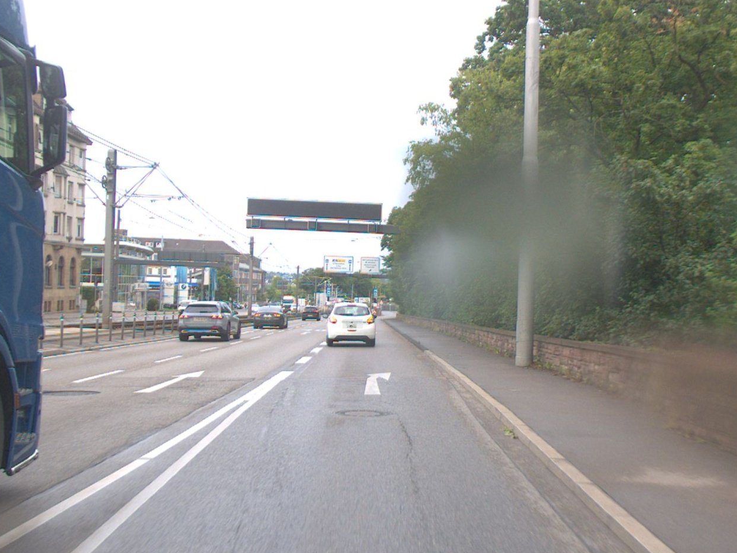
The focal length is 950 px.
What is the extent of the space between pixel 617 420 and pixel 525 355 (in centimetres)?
957

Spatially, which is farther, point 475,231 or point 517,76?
point 475,231

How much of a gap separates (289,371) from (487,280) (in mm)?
18080

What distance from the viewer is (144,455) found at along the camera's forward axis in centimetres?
885

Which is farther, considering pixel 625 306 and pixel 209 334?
pixel 209 334

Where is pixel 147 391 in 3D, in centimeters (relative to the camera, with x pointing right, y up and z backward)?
(-340, -168, -1481)

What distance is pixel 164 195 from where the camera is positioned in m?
45.0

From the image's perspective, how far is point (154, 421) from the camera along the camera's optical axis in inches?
437

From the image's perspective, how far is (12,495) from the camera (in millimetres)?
7074

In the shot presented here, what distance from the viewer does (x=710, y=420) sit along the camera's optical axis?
956 centimetres

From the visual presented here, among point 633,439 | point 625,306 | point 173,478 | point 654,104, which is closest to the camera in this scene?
point 173,478

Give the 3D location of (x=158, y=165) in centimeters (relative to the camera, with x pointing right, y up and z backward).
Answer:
(-954, 481, -4393)

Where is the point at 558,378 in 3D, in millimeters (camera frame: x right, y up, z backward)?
(3446, -1757, -17101)

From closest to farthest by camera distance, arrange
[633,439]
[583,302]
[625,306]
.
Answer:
1. [633,439]
2. [583,302]
3. [625,306]

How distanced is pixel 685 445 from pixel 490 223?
17898 mm

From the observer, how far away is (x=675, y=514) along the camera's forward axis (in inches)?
246

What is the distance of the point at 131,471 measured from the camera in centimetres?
802

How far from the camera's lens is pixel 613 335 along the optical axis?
1748 cm

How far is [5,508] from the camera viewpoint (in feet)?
21.8

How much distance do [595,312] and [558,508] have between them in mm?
13354

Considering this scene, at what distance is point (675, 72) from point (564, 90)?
5015mm

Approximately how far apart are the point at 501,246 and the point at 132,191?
21365mm

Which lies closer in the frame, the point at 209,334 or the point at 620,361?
the point at 620,361
